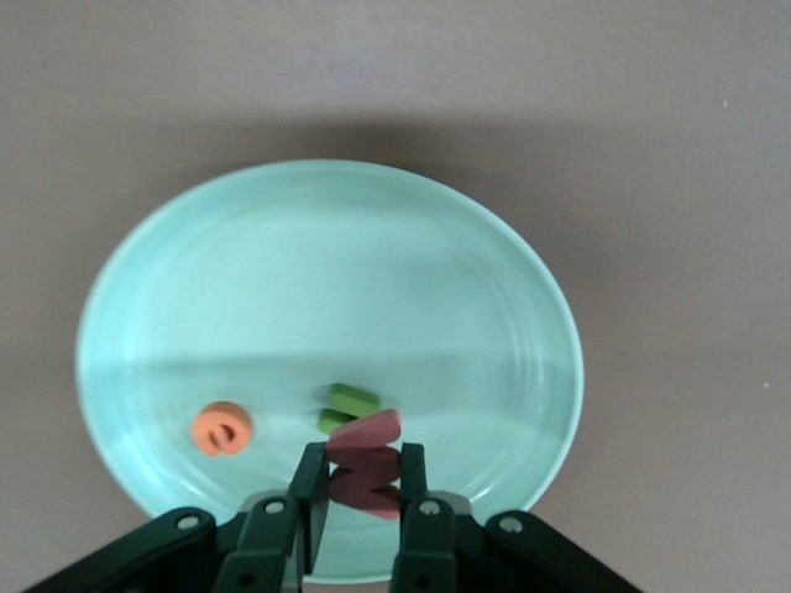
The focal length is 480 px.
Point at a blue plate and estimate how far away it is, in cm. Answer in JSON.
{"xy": [287, 281], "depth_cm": 19.2}
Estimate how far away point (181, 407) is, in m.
0.209
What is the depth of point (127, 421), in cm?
19.7
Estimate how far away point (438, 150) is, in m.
0.179
